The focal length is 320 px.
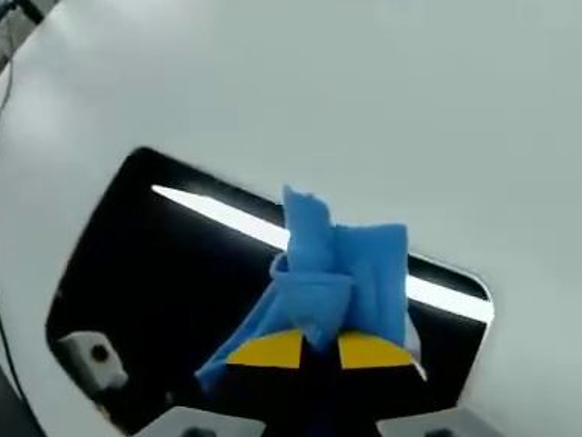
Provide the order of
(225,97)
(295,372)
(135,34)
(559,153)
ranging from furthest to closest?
1. (135,34)
2. (225,97)
3. (559,153)
4. (295,372)

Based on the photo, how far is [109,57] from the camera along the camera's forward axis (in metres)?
0.266

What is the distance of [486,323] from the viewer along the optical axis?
11.9cm

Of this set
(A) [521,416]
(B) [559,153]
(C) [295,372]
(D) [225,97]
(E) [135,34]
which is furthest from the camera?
(E) [135,34]

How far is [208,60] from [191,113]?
0.172 ft

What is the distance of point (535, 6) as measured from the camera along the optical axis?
17.3 centimetres

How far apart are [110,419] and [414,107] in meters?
0.259

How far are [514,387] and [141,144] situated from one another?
265 mm

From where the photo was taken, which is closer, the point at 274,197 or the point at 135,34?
the point at 274,197

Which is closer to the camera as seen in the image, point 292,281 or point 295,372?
point 295,372

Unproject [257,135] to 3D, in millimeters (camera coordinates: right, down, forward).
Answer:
(-20, -49, 184)

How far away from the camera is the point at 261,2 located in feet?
0.767

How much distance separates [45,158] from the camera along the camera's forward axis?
0.239 metres

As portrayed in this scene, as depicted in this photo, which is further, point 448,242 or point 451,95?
point 451,95

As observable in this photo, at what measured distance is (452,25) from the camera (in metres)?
0.182

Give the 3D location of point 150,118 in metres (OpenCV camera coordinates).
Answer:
(-0.104, -0.071, 0.213)

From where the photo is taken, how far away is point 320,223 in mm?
114

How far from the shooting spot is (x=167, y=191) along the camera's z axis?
18.1 centimetres

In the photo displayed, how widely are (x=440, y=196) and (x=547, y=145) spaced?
80 millimetres

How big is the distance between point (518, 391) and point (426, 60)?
19.9 centimetres

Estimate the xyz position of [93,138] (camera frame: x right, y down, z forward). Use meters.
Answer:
(-0.163, -0.062, 0.224)

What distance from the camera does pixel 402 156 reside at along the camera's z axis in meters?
0.159

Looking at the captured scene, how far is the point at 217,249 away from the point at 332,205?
6.2 cm
